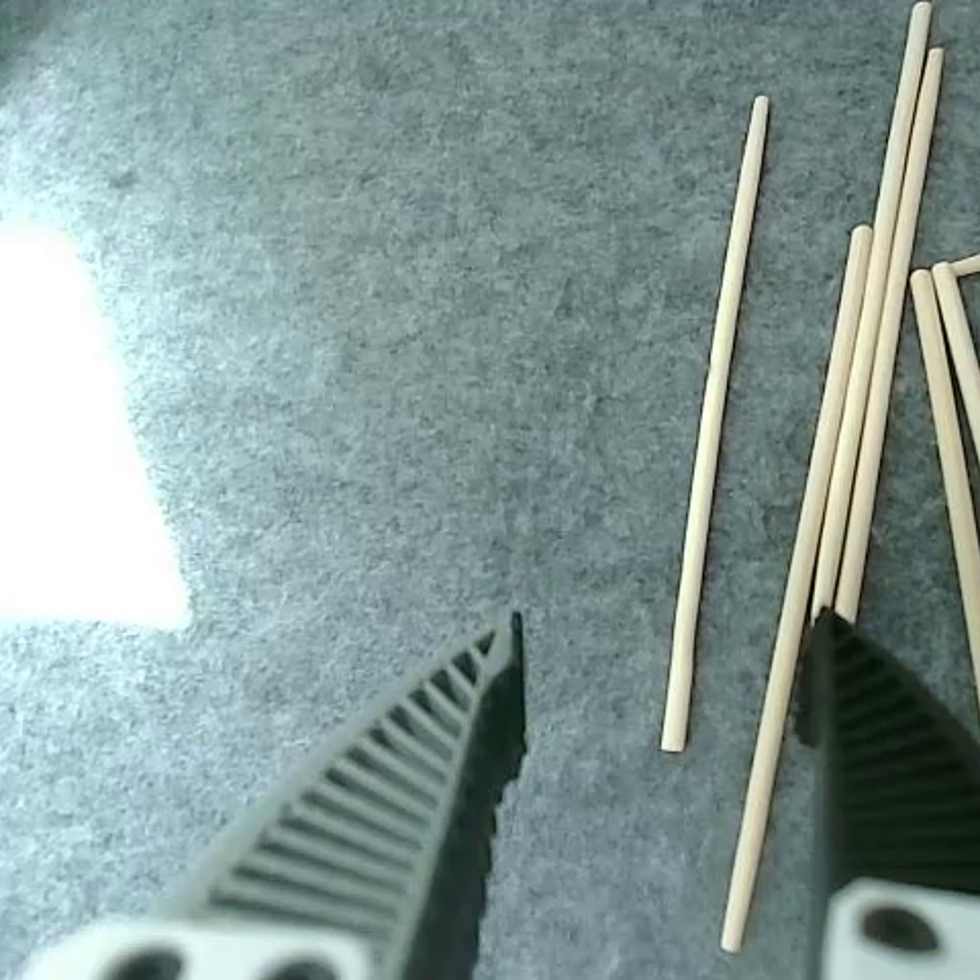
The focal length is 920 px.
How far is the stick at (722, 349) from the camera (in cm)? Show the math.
True size ≈ 19.3 cm
Opposite edges: (670, 751), (756, 99)
Size in pixels = √((756 − 670)² + (751 − 99)²) = 658 px
Depth = focal length × true size ÷ size in pixels = 920 × 19.3 ÷ 658 = 27.0 cm
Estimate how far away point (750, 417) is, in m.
0.256
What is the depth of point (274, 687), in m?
0.258
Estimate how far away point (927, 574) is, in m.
0.237
